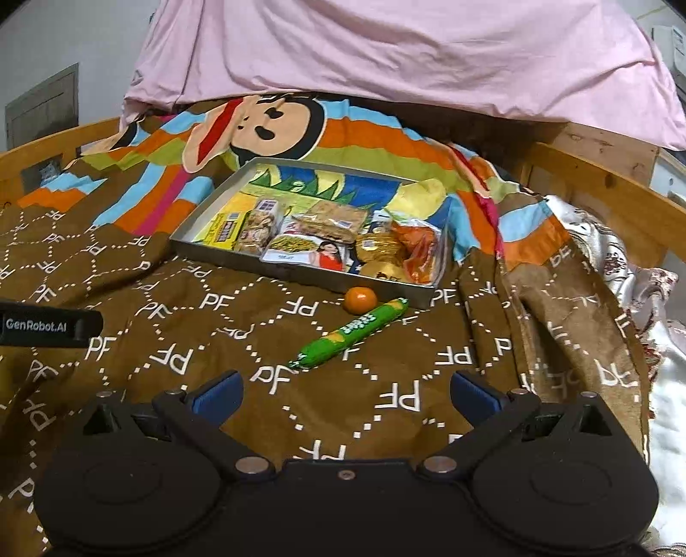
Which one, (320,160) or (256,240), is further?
(320,160)

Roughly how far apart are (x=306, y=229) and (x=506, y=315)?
0.841 ft

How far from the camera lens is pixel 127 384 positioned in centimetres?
20.7

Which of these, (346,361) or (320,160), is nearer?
(346,361)

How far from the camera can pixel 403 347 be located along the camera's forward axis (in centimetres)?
27.1

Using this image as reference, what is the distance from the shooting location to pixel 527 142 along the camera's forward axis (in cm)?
60.2

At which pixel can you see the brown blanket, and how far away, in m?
(266, 407), 0.213 m

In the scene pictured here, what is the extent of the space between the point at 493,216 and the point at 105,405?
1.673ft

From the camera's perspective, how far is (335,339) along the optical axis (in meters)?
0.264

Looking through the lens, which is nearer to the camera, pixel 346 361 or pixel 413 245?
pixel 346 361

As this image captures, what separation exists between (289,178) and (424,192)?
0.787 feet

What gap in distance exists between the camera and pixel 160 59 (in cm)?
62.8

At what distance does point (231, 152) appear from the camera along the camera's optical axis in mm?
548

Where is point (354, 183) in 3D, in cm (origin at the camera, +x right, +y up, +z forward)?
(1.3, 19.1, 52.3)

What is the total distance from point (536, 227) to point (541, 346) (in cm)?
23.8

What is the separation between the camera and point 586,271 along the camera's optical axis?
0.865ft

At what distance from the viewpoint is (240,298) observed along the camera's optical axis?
33.4 cm

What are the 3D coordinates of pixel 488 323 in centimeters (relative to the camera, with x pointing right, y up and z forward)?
(13.4, -2.6, 28.0)
